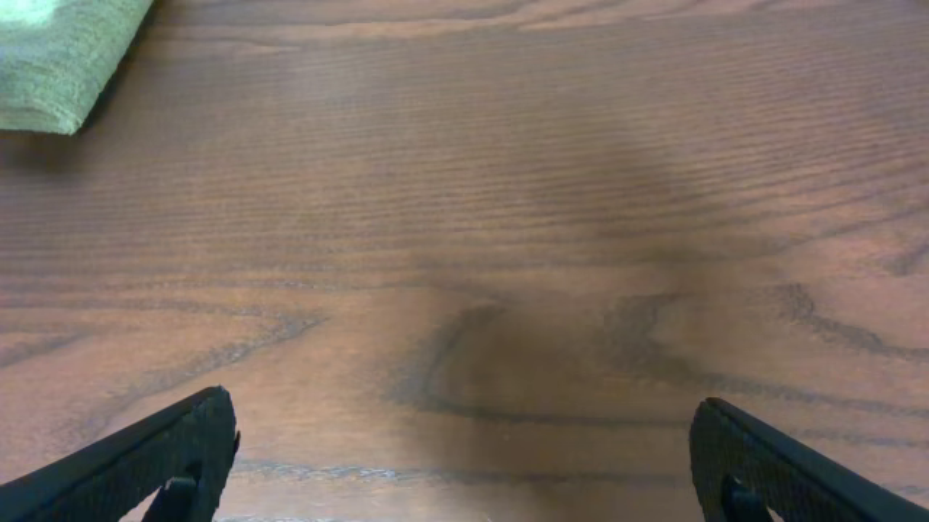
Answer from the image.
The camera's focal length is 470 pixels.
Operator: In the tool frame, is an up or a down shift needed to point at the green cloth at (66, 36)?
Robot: Up
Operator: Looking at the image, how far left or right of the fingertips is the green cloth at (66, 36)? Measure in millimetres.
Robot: Left 230 mm
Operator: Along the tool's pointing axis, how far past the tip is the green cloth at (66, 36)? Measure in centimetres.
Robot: 22.6 cm
